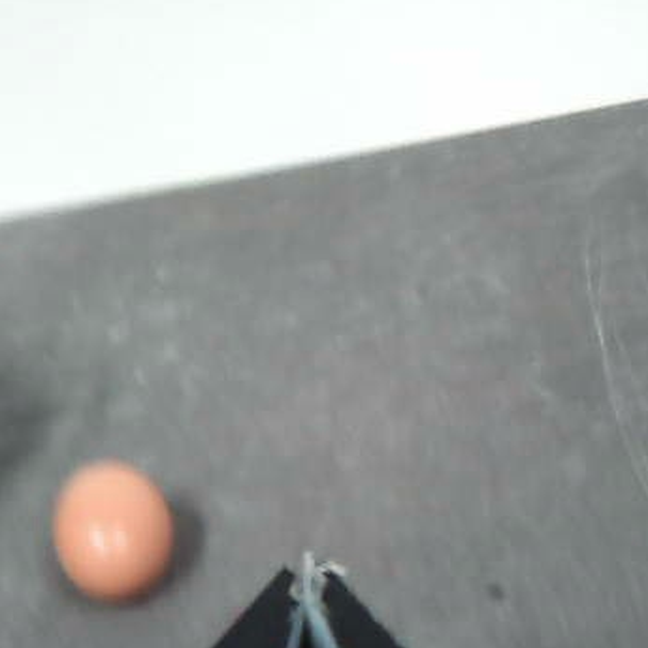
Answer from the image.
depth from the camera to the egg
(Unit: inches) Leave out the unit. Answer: 12.0
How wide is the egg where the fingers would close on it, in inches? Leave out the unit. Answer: 1.7
